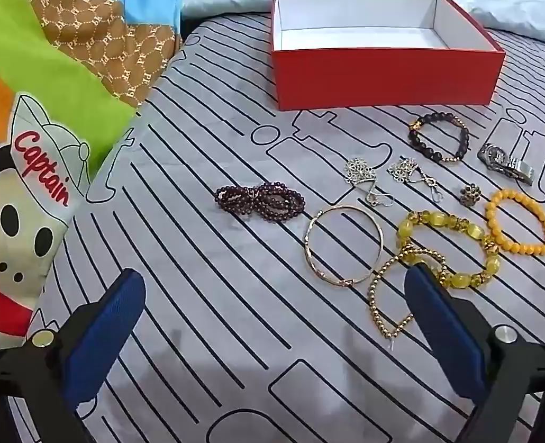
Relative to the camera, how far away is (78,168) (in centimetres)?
28.3

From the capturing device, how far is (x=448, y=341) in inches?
3.18

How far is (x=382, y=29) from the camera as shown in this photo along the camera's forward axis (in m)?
0.368

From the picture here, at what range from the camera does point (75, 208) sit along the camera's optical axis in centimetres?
27.3

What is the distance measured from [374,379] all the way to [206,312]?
11.4 cm

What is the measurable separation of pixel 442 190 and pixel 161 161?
239 mm

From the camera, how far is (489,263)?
0.192 m

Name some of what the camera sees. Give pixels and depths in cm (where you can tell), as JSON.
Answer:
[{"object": "thin gold bangle", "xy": [344, 245]}, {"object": "dark bead bracelet", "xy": [439, 137]}, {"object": "empty red box", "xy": [383, 79], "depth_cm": 25.8}, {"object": "gold bead chain", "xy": [389, 296]}, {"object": "purple bead strand", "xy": [260, 200]}, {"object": "silver watch", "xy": [508, 162], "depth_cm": 22.5}]

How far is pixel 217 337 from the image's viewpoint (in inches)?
7.72

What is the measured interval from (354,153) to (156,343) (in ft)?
0.684

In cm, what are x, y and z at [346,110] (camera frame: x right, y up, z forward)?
(7.0, 10.3, 28.7)

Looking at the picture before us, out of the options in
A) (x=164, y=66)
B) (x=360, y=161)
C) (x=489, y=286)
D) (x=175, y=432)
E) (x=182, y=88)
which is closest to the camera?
(x=175, y=432)

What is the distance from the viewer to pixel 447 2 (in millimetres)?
299

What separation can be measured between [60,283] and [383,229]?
0.253 metres

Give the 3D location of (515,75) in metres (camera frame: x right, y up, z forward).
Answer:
(0.308, 0.169, 0.294)

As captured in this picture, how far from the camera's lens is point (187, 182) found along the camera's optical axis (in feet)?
0.857

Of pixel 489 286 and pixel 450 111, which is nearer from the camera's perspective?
pixel 489 286

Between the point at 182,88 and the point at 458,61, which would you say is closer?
the point at 458,61
